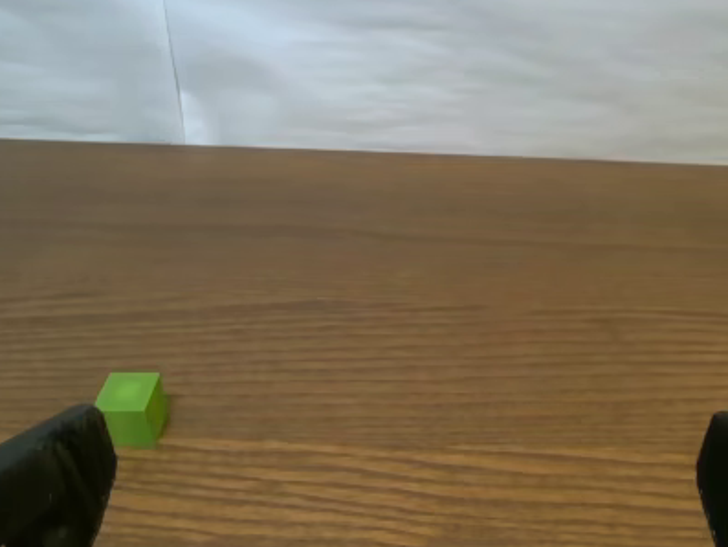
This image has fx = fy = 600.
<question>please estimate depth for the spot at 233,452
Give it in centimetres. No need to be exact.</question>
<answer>31 centimetres</answer>
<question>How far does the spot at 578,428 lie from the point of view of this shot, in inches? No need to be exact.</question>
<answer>13 inches</answer>
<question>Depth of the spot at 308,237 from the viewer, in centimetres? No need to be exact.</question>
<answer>49 centimetres</answer>
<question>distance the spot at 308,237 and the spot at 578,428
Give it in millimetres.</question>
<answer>258 millimetres</answer>
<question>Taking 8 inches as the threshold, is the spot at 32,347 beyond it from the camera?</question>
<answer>yes</answer>
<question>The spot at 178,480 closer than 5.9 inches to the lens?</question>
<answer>no</answer>
